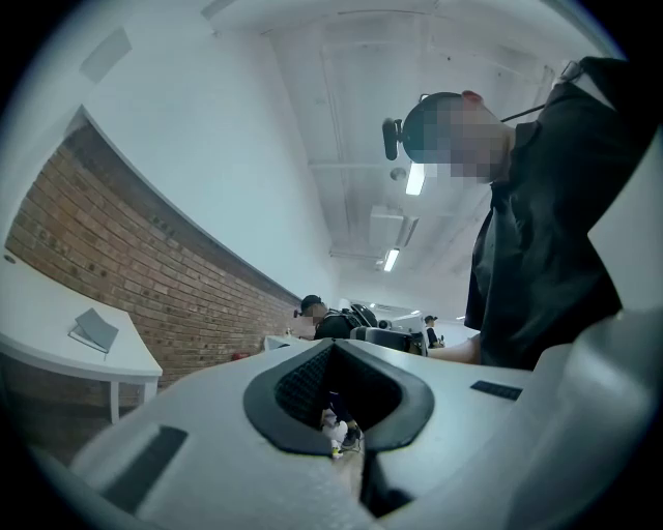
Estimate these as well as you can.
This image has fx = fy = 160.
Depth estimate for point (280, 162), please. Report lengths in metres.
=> 1.526 m.
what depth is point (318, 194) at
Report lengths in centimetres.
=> 271.4 cm.
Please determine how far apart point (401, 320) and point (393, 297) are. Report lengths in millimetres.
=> 4804 mm.
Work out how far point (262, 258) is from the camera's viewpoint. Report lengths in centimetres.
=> 152.6 cm.
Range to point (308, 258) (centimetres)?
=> 267.7 cm.
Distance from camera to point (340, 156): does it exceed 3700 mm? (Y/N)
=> N.
